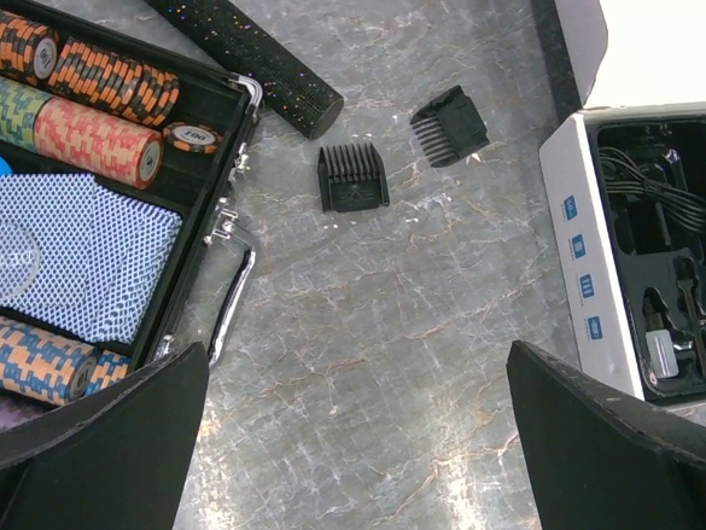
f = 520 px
* **true width of the square-set comb at (450, 129):** 4.8 cm
* **dist the white box at (659, 59) to the poker chip at (191, 138):** 33.6 cm
* **camera depth of the white box at (659, 59):** 37.3 cm
* **the square-set comb at (450, 129) observed depth:** 39.8 cm
* **estimated depth of the poker chip at (191, 138):** 35.2 cm
